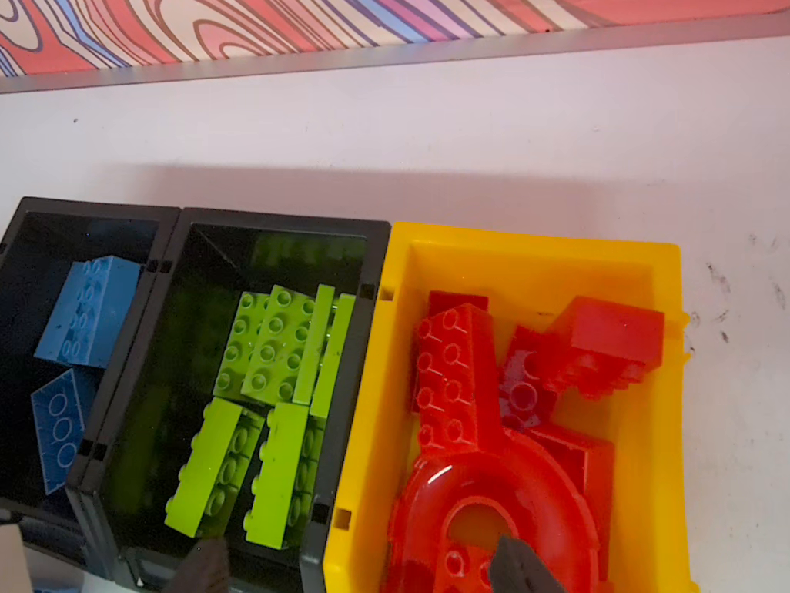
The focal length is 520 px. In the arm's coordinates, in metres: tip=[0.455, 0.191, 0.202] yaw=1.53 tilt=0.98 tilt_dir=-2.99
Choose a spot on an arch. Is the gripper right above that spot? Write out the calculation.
Arch: at (441, 477)
Going straight down, the gripper lands at: (442, 564)
Gap right in the image ≈ 0.001 m
Gap up in the image ≈ 0.033 m
Image right, in the arm's axes = (cos(yaw), sin(yaw)) = (cos(1.53), sin(1.53)) = (0.041, 0.999)
Image up, in the arm's axes = (-sin(yaw), cos(yaw)) = (-0.999, 0.041)
Move = gap right × image right + gap up × image up = 0.001 × (0.041, 0.999) + 0.033 × (-0.999, 0.041) = (-0.033, 0.002) m
Target = tip + move = (0.455, 0.191) + (-0.033, 0.002) = (0.422, 0.193) m
Distance to move = √((-0.033)² + 0.002²) = 0.033 m
Lined up (within 0.02 m)? 0.033 ≥ 0.02, so no
